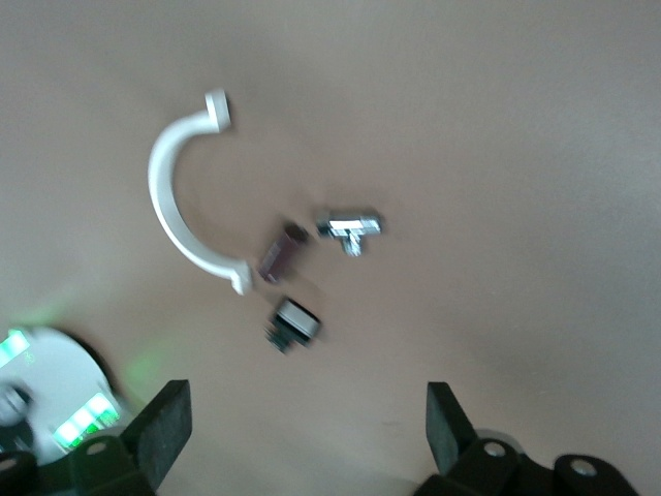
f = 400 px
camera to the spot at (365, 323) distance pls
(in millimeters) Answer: 435 millimeters.
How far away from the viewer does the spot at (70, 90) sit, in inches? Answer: 16.1 inches.
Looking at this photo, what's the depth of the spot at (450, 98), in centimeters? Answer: 32.0 centimeters.
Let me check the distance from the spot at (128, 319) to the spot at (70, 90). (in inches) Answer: 11.3 inches.
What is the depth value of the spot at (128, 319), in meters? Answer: 0.535 meters.
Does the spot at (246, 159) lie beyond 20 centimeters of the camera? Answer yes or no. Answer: Yes.
